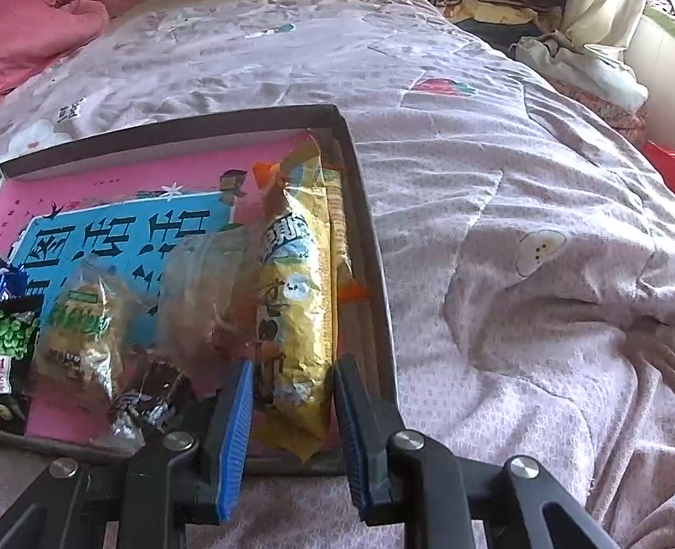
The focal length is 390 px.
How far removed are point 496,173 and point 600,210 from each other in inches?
3.09

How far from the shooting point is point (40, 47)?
521 mm

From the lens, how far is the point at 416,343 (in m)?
0.179

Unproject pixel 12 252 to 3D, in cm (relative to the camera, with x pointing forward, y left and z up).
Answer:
(20.4, 23.2, 1.5)

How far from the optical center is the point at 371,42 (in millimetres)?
512

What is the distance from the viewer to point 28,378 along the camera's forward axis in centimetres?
13.5

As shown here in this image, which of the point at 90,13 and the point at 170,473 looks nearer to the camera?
the point at 170,473

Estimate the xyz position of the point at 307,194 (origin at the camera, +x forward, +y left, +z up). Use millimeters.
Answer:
(144, 11, 30)

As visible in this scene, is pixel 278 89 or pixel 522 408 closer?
pixel 522 408

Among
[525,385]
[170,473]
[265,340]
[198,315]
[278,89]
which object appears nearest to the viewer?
[170,473]

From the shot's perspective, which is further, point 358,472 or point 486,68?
point 486,68

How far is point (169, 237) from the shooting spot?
0.210 m

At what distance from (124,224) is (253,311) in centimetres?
14.0

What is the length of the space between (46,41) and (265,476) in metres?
0.910

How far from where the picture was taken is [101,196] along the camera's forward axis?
23.8 cm

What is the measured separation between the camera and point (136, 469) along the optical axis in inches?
2.47

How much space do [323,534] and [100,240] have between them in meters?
0.206

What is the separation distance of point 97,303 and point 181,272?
0.040 m

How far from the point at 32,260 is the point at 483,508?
0.906 feet

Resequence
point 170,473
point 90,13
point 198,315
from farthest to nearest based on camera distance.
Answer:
point 90,13 → point 198,315 → point 170,473

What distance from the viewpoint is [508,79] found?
41.4cm

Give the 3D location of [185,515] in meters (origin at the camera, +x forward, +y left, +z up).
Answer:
(0.060, 0.028, -0.048)

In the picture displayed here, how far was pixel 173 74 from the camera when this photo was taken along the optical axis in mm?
424
